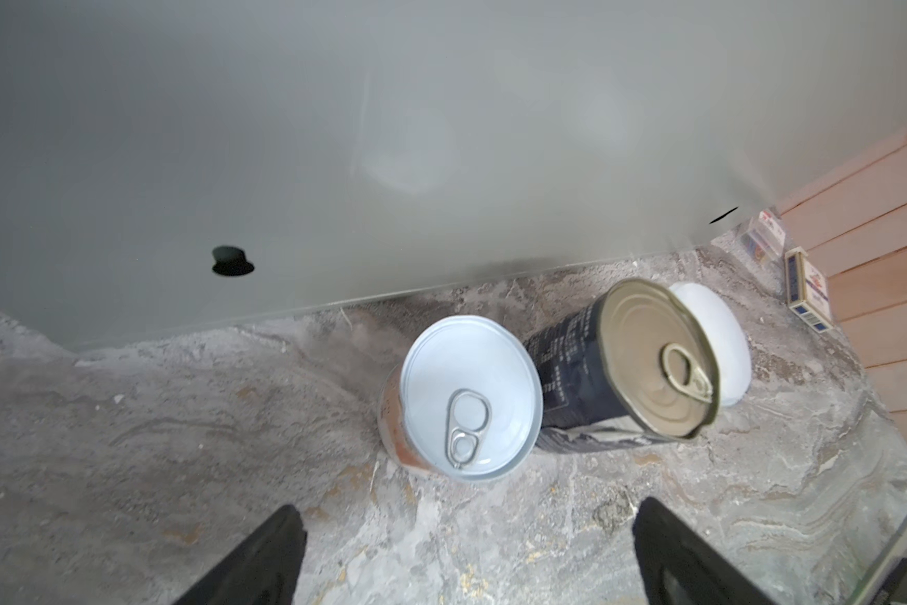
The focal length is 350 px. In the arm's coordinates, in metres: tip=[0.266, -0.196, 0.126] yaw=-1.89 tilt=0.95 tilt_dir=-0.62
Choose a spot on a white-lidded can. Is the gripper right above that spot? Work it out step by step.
White-lidded can: pixel (458, 420)
Going straight down, the gripper lands at: (384, 508)
Gap right in the picture ~ 0.020 m
Gap up in the picture ~ 0.035 m
Picture right, in the arm's axes = (cos(yaw), sin(yaw)) = (cos(-1.89), sin(-1.89)) = (-0.314, -0.949)
Picture up, in the arm's axes = (-sin(yaw), cos(yaw)) = (0.949, -0.314)
Move = gap right * picture right + gap up * picture up = 0.020 * (-0.314, -0.949) + 0.035 * (0.949, -0.314) = (0.027, -0.030) m
New position = tip + move = (0.266, -0.196) + (0.027, -0.030) = (0.293, -0.226) m
Distance to move = sqrt(0.027**2 + (-0.030)**2) = 0.040 m
Lined up (within 0.02 m)? 0.040 >= 0.02, so no
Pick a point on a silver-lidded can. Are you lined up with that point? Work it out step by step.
Silver-lidded can: pixel (624, 360)
Going straight down, the gripper lands at: (384, 508)
Gap right in the picture ~ 0.082 m
Gap up in the picture ~ 0.055 m
Picture right, in the arm's axes = (cos(yaw), sin(yaw)) = (cos(-1.89), sin(-1.89)) = (-0.314, -0.949)
Picture up, in the arm's axes = (-sin(yaw), cos(yaw)) = (0.949, -0.314)
Move = gap right * picture right + gap up * picture up = 0.082 * (-0.314, -0.949) + 0.055 * (0.949, -0.314) = (0.026, -0.095) m
New position = tip + move = (0.266, -0.196) + (0.026, -0.095) = (0.292, -0.291) m
Distance to move = sqrt(0.026**2 + (-0.095)**2) = 0.098 m
Lined up (within 0.02 m)? 0.098 >= 0.02, so no
